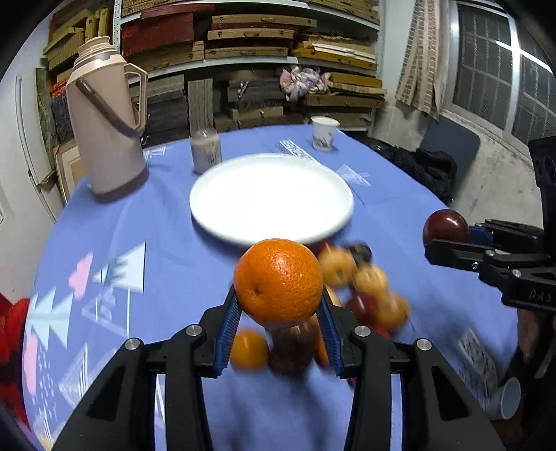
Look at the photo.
Input: How wide does the orange at (278, 276) measure?
Output: 4.1 centimeters
Input: What's the distance from my viewpoint to the white plate at (250, 199)?
Output: 35.4 centimeters
Input: So which is further, the paper cup at (325, 127) or the tan fruit at (338, 266)?
Output: the paper cup
